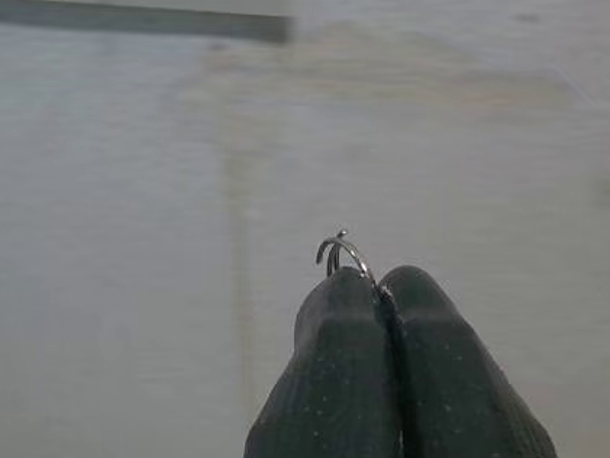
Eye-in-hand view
The distance between the lens and pixel x=577, y=64 is 25.1 cm.
The straight-line distance between pixel x=193, y=76 and pixel x=51, y=315 is 18.4 cm.
A string stretched from pixel x=344, y=313 to pixel x=15, y=7 would measure 28.3 cm.
The photo places pixel x=47, y=196 at a depth of 33.5 cm.
Between pixel x=344, y=313 and pixel x=15, y=7, the one more in the foreground is pixel x=344, y=313.
